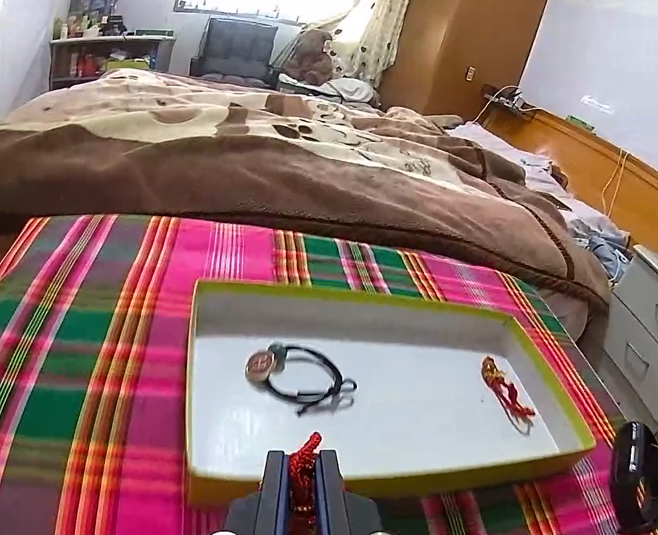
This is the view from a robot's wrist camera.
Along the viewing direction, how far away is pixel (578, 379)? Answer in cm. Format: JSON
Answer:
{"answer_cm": 36.5}
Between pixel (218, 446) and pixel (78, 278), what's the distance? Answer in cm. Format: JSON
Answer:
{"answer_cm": 19.3}
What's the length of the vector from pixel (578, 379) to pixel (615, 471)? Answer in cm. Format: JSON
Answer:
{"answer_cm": 24.9}
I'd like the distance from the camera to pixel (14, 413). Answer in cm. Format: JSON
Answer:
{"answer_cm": 17.2}
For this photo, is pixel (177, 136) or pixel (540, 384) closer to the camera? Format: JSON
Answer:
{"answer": "pixel (540, 384)"}
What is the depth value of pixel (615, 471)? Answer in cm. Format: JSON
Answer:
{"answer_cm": 14.8}
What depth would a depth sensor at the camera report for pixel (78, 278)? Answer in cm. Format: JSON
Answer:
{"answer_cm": 28.9}
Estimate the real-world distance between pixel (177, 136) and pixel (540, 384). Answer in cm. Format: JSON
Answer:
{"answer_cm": 77.7}
